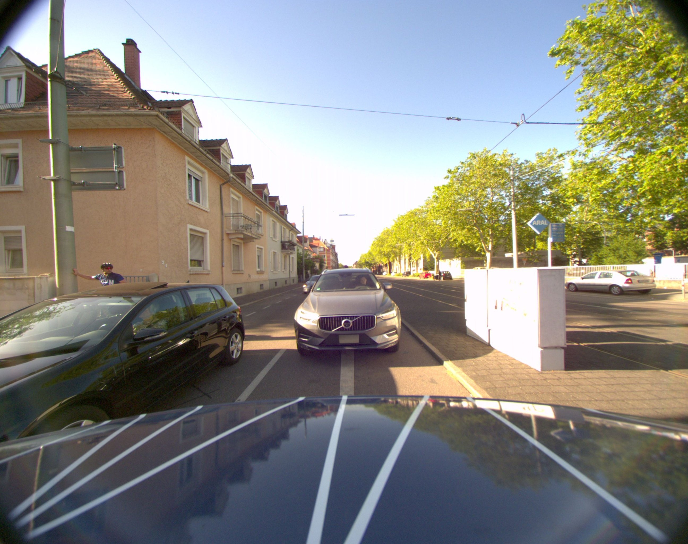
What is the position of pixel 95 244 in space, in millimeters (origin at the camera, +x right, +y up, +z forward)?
(-9528, 1143, 9206)

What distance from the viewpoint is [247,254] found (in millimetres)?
17602

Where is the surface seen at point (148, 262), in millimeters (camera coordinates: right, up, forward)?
(-7485, 474, 9205)

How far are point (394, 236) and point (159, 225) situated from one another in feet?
178

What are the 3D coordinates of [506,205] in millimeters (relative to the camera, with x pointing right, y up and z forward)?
(21057, 9040, 31600)

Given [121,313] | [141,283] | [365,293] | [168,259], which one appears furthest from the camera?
[168,259]

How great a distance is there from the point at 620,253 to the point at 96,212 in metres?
35.8

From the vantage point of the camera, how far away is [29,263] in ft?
30.3

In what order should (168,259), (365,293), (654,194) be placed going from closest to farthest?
1. (365,293)
2. (168,259)
3. (654,194)

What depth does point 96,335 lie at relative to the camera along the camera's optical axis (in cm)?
324

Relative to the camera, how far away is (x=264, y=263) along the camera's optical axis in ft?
68.9

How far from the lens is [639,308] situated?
28.5 ft

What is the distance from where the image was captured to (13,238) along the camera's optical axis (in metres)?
9.42

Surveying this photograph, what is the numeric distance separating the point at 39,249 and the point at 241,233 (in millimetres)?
7685

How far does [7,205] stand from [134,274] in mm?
5440

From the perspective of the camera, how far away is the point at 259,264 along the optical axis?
20.8 meters

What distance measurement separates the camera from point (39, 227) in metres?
9.18

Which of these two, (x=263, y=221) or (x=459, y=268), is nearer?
(x=263, y=221)

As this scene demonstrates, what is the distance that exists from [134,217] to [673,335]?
16020mm

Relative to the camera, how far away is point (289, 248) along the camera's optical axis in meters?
26.9

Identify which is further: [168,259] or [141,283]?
[168,259]

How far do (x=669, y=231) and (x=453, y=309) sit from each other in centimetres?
5059

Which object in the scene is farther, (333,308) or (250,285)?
(250,285)
